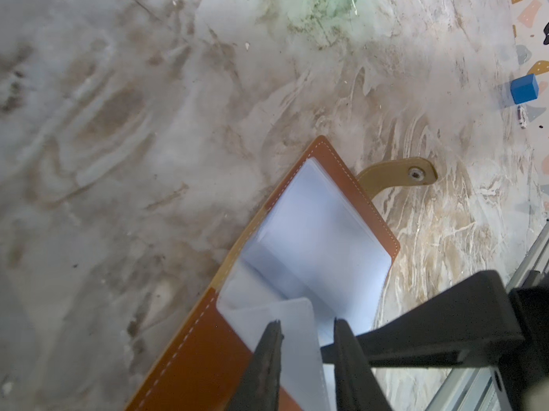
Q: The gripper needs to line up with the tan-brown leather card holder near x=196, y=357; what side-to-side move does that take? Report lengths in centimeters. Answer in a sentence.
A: The arm's lateral step to align the jaws with the tan-brown leather card holder near x=196, y=357 is 4.6 cm left.
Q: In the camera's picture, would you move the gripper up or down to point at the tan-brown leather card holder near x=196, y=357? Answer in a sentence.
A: Pointing the TCP at the tan-brown leather card holder near x=196, y=357 means moving it in the image down.
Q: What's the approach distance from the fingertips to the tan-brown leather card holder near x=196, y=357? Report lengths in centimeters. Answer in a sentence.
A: The approach-axis offset between the TCP and the tan-brown leather card holder near x=196, y=357 is 0.5 cm.
